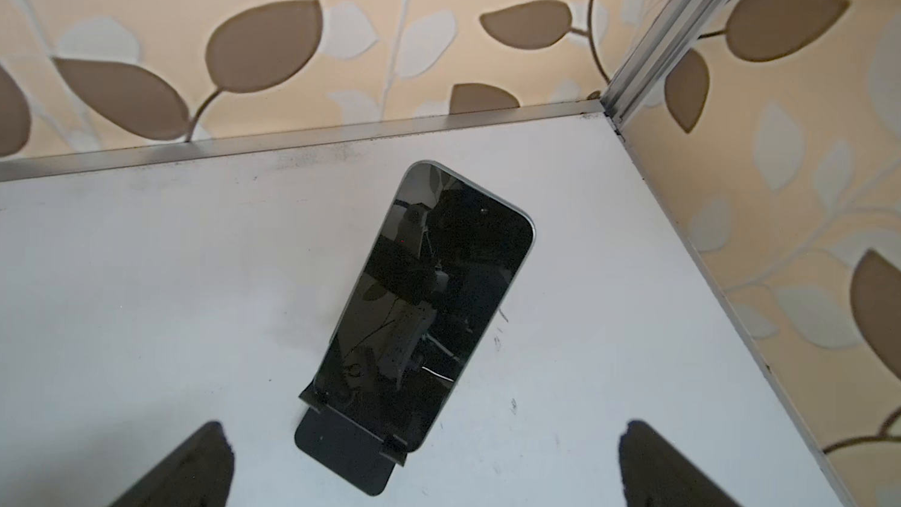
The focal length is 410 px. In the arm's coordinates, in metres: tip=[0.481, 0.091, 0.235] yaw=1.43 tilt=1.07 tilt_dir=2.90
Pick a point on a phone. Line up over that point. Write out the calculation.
Phone: at (454, 241)
Spot straight below the gripper: (365, 482)
Error right in the picture ~ 0.029 m
Error up in the picture ~ 0.091 m
Picture right, in the arm's axes = (cos(yaw), sin(yaw)) = (cos(1.43), sin(1.43)) = (0.140, 0.990)
Picture up, in the arm's axes = (-sin(yaw), cos(yaw)) = (-0.990, 0.140)
Move = error right * picture right + error up * picture up = 0.029 * (0.140, 0.990) + 0.091 * (-0.990, 0.140) = (-0.086, 0.041) m
Goal = tip + move = (0.481, 0.091) + (-0.086, 0.041) = (0.395, 0.132) m
Length of the move = sqrt((-0.086)**2 + 0.041**2) = 0.095 m
Lined up to begin with (within 0.02 m)? 0.095 >= 0.02, so no
